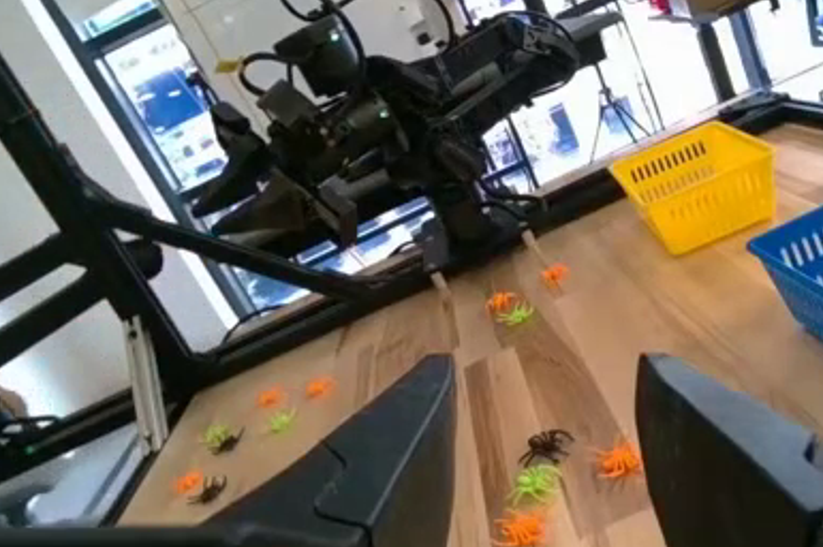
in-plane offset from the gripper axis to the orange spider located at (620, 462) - right 5.9 centimetres, then down 17.6 centimetres
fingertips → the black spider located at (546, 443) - 32.5 centimetres
